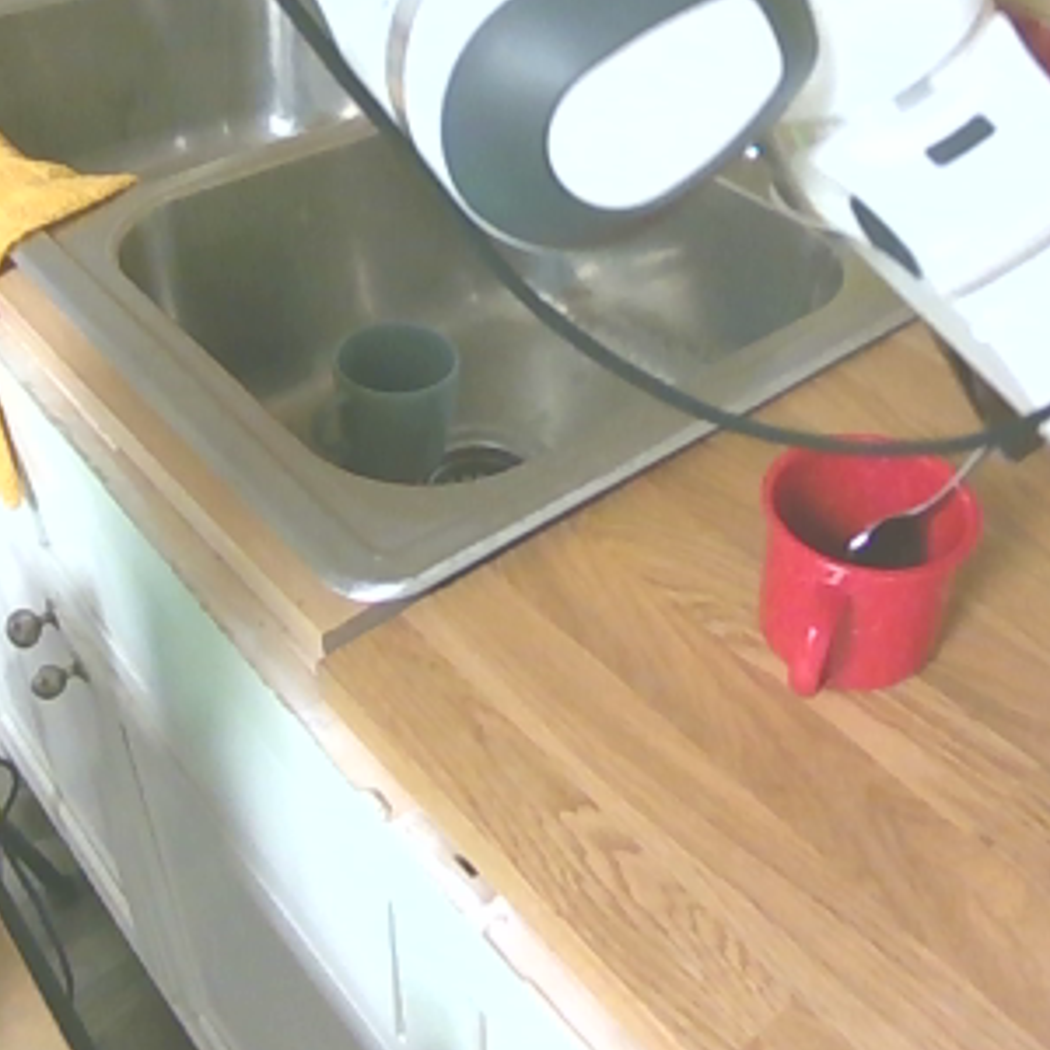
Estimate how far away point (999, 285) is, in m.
0.40
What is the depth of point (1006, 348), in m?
0.41
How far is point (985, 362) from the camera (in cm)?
45.4
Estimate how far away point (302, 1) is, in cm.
46.7
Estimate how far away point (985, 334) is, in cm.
40.5
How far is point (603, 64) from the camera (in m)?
0.35
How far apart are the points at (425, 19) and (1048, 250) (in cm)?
19.3
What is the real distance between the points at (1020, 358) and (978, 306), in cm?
2.0
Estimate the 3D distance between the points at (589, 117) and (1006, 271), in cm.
13.8
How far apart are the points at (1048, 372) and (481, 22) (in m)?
0.20
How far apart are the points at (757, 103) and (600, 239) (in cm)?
5.7
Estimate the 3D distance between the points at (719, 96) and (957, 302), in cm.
10.2
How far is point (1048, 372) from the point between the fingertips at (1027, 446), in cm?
17.2
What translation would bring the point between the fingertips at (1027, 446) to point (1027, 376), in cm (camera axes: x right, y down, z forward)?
-6.1, -3.0, -16.0
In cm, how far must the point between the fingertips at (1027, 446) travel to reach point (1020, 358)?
17.9
